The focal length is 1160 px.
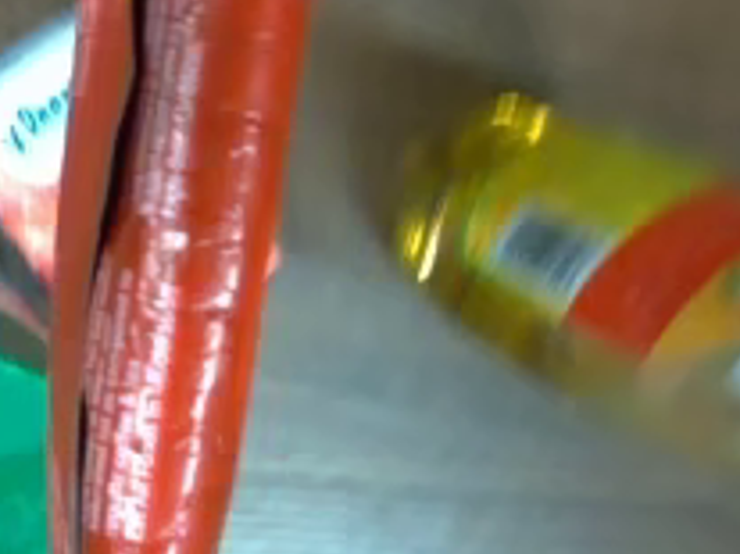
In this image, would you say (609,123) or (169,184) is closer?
(169,184)

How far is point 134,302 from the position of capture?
0.069 m

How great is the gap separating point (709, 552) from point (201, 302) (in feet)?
1.278

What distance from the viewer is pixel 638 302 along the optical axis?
263mm

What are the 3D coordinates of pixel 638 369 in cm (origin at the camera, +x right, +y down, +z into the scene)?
(5.4, 2.0, 26.1)

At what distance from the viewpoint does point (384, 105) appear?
1.014ft

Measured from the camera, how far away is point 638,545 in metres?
0.410

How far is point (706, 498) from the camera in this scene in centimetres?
41.7

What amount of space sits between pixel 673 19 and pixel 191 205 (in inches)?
11.73

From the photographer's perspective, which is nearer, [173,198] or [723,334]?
[173,198]

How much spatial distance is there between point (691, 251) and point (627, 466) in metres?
0.150

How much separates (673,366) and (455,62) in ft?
0.340

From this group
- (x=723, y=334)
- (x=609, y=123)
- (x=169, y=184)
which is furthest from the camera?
(x=609, y=123)

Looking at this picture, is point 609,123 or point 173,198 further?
point 609,123

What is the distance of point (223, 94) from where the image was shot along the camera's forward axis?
65 millimetres

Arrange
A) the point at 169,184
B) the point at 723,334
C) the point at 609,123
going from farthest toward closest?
the point at 609,123 > the point at 723,334 > the point at 169,184

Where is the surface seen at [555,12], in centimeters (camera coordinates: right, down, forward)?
(4.6, -7.0, 32.4)

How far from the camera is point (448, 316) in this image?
1.122 ft

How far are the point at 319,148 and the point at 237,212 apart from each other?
0.779 feet

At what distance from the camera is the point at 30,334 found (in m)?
0.220

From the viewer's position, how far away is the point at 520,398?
14.38 inches

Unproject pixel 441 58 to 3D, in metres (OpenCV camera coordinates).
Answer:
(0.017, -0.056, 0.313)

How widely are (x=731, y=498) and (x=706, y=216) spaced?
185 millimetres
